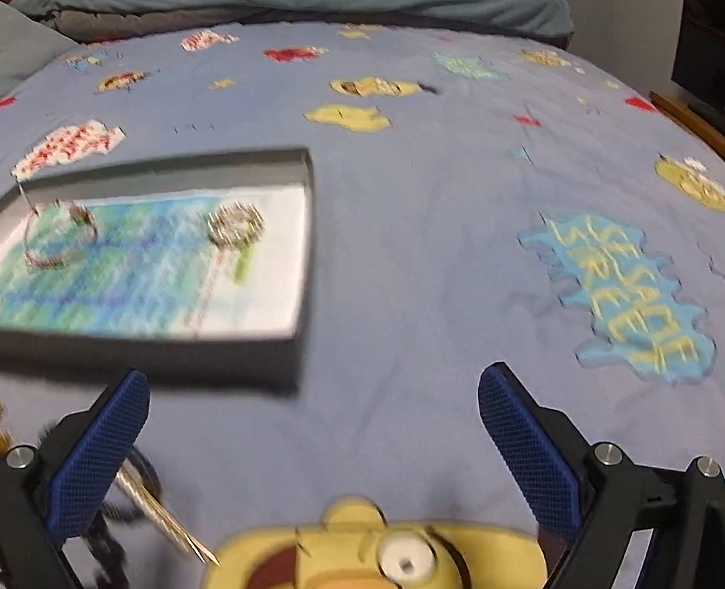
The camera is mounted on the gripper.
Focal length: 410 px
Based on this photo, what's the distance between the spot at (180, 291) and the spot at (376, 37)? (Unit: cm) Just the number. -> 85.5
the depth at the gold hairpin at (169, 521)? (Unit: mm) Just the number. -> 138
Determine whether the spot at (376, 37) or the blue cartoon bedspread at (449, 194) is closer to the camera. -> blue cartoon bedspread at (449, 194)
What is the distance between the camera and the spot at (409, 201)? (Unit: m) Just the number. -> 0.314
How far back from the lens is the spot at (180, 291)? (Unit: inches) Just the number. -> 9.1
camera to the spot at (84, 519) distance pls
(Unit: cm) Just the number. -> 6.1
